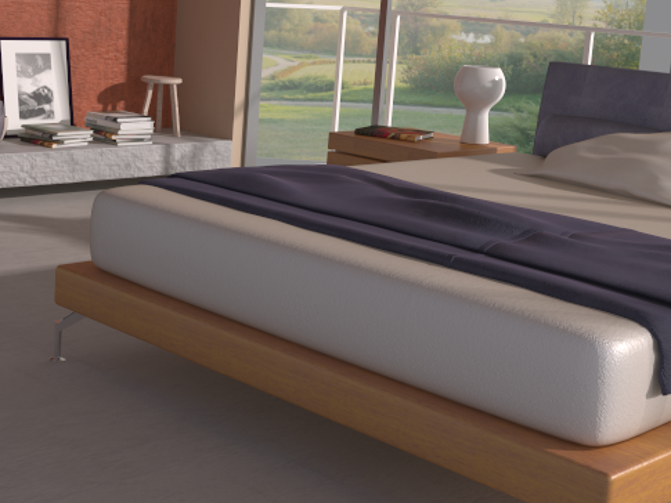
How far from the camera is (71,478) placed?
2994 mm

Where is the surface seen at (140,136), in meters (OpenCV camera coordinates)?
(-1.08, -0.64, 6.74)

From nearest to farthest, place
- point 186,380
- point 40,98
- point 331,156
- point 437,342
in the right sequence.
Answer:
point 437,342 → point 186,380 → point 331,156 → point 40,98

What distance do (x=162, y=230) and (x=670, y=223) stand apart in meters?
1.56

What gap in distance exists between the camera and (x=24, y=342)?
4.01 meters

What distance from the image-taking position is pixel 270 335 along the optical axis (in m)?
3.25

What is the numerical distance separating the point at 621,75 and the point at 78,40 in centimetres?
329

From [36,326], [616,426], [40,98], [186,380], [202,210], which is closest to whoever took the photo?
[616,426]

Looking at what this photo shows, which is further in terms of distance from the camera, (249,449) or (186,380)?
(186,380)

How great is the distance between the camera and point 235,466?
3.16m

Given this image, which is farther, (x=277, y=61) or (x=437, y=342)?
(x=277, y=61)

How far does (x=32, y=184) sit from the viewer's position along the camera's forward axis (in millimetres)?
6239

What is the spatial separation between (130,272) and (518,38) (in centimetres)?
2163

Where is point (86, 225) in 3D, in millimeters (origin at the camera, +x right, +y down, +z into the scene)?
(-1198, -122, 5842)

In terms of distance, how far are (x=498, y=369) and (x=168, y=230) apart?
1.16 meters

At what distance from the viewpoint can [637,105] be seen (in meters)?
4.99

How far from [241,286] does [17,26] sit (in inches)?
155

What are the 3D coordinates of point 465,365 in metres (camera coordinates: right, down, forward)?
(0.29, 0.25, 2.77)

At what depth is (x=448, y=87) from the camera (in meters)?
24.4

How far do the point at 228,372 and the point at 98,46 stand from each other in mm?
4222

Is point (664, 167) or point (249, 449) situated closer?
point (249, 449)

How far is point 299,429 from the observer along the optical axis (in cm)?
346

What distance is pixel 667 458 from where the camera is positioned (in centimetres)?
266
